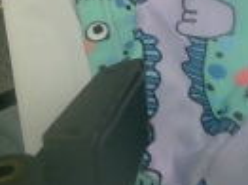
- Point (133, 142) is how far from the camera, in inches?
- 4 in.
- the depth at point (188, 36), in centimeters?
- 16 cm.
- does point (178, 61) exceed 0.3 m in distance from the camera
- No.
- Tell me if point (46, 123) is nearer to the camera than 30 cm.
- Yes.
